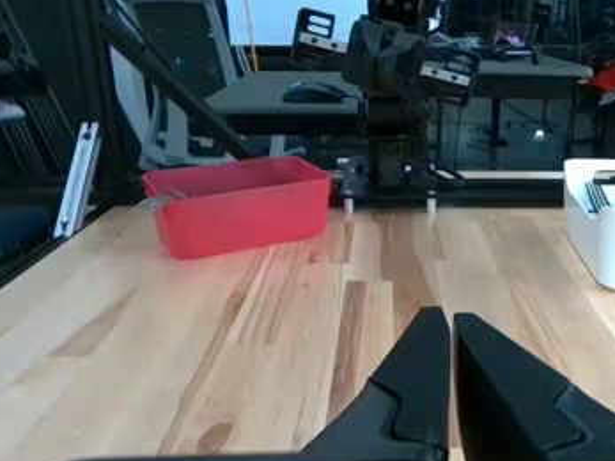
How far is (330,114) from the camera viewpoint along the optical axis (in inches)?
44.69

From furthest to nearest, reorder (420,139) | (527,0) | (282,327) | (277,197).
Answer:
(527,0) > (420,139) > (277,197) > (282,327)

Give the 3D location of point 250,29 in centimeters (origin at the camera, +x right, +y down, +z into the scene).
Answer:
(-27.4, -102.8, 301.9)

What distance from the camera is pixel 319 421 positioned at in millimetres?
369

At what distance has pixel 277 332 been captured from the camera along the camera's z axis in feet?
1.562

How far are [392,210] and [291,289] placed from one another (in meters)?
0.250

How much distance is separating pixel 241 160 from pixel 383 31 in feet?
0.901

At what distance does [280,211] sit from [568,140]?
2.576m

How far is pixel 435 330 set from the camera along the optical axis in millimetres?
92

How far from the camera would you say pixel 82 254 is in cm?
65.1

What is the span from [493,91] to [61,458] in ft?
3.218

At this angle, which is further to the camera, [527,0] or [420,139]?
[527,0]

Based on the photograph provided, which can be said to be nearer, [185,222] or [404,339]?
[404,339]

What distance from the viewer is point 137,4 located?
228.2 cm

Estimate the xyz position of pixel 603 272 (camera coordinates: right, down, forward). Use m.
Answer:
(0.279, 0.039, 0.502)

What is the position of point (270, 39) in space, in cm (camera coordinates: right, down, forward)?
(-17.7, -98.4, 303.6)

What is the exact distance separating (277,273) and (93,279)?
175mm

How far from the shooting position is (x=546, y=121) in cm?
317.0

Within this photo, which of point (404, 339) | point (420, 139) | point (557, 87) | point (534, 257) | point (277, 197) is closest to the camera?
point (404, 339)

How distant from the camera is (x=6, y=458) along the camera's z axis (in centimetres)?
36.4

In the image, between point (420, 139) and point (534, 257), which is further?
point (420, 139)

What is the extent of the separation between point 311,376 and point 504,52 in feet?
3.335

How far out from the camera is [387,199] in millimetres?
741
